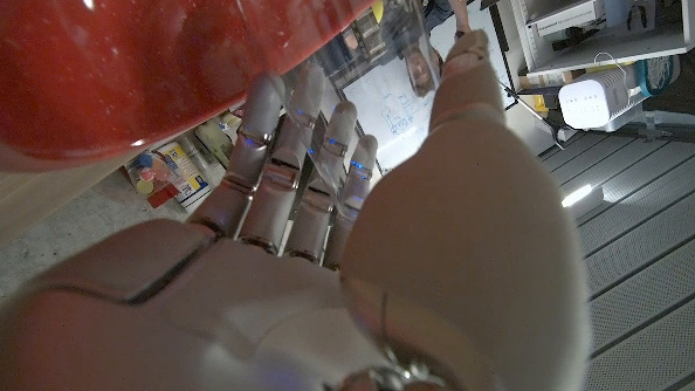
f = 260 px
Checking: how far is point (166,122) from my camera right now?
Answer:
5.1 inches
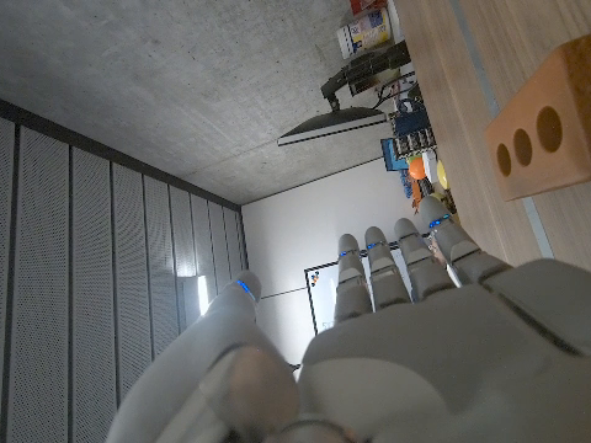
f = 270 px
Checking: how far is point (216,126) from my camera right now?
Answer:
65.1 inches
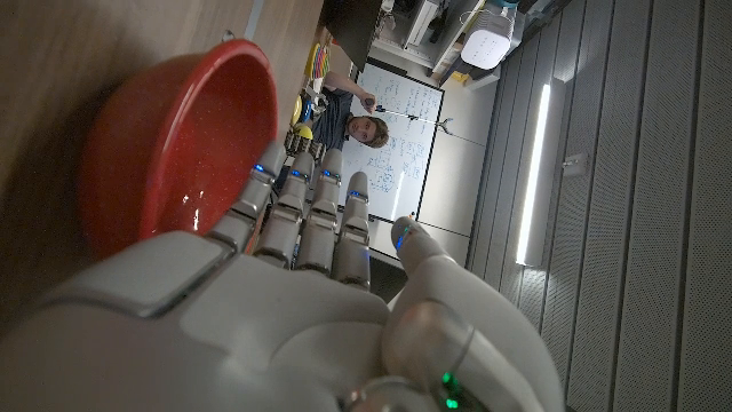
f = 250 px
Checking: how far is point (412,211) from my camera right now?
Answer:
82.6 inches
